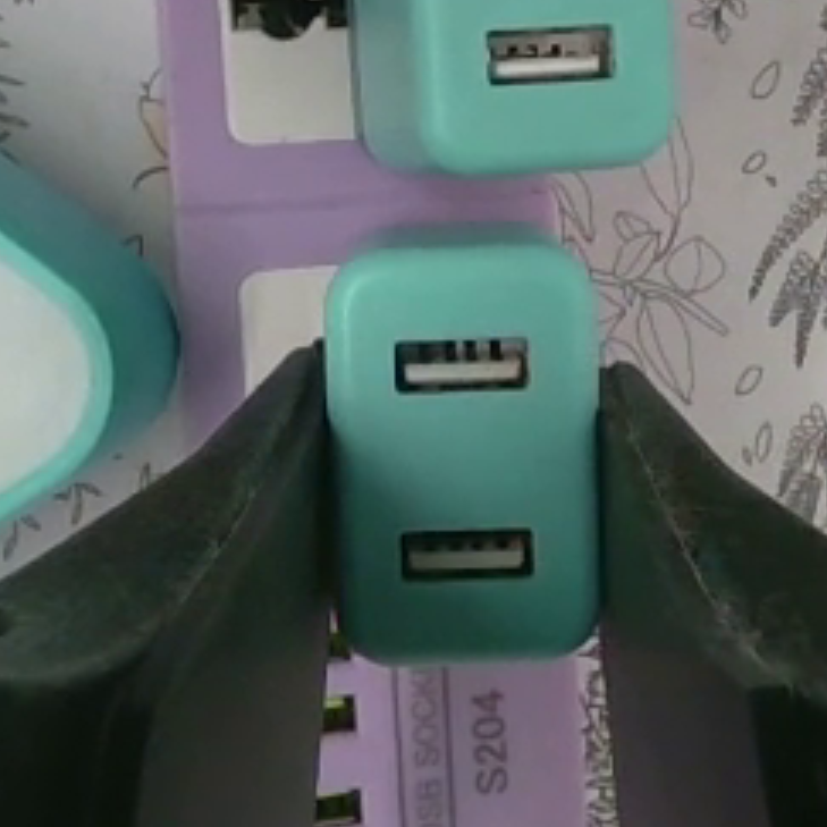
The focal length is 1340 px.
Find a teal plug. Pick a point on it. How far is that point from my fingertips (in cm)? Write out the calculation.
Where the fingertips would meet: pixel (467, 388), depth ≈ 14.9 cm
Teal plug: pixel (457, 331), depth ≈ 12.6 cm
Ahead = object depth - fingertip depth = 12.6 - 14.9 = -2.3 cm
Right of the fingertips ≈ -0.1 cm
Down from the fingertips ≈ -0.8 cm
Total distance = sqrt(ahead^2 + right^2 + down^2) = sqrt((-2.3)^2 + (-0.1)^2 + (-0.8)^2) = 2.4 cm
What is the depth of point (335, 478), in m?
0.127
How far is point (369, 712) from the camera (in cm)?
17.3
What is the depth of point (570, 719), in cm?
17.9
